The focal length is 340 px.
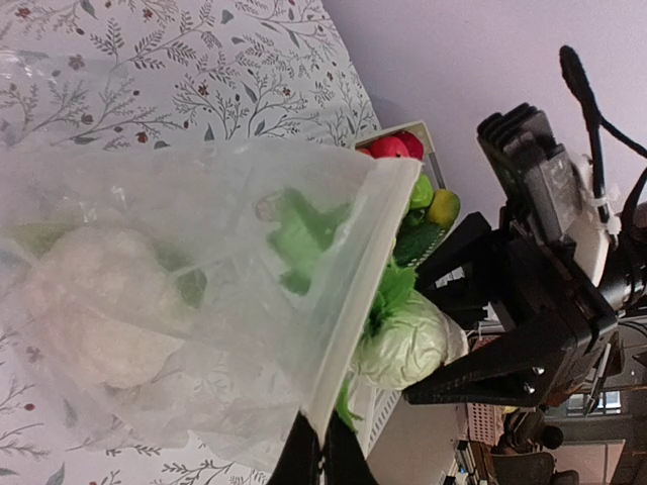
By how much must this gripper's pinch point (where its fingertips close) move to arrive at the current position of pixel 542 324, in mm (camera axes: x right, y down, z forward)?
(99, -13, 35)

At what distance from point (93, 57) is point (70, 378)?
0.281m

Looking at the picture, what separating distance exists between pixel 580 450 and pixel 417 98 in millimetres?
4065

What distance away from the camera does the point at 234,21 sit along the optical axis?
1.261 feet

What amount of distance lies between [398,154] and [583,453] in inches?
160.17

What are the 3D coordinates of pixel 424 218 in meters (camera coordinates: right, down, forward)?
(0.181, -0.034, 0.584)

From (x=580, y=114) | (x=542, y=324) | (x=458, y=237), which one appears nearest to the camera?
(x=542, y=324)

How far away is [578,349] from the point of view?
11.8 centimetres

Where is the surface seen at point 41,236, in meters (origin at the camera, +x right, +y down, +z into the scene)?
(-0.207, -0.001, 0.199)

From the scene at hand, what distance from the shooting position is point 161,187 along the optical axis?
283 millimetres

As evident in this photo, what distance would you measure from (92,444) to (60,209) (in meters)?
0.188

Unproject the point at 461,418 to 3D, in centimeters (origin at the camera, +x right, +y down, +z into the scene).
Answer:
(36.7, 47.1, 76.3)

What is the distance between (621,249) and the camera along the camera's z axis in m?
0.141

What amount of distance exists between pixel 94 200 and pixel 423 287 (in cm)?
25.3

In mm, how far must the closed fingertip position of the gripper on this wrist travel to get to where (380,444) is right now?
488

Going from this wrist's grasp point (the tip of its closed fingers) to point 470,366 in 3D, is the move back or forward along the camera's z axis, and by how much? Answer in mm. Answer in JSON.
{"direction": "forward", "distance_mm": 44}

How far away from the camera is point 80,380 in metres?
0.208

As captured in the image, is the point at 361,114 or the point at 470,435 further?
the point at 470,435

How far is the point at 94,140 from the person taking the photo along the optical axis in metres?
0.243

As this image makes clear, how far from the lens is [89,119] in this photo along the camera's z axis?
0.240 metres

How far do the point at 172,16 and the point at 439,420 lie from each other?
0.853m

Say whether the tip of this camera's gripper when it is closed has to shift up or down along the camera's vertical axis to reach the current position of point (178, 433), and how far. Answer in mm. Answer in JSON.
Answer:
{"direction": "down", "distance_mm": 122}

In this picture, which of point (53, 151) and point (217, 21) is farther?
point (217, 21)

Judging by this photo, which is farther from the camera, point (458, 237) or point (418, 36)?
point (418, 36)

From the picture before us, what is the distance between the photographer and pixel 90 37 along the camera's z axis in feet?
0.786

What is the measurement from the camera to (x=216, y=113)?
1.144ft

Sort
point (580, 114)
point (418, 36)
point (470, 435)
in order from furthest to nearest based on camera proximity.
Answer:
point (470, 435) → point (418, 36) → point (580, 114)
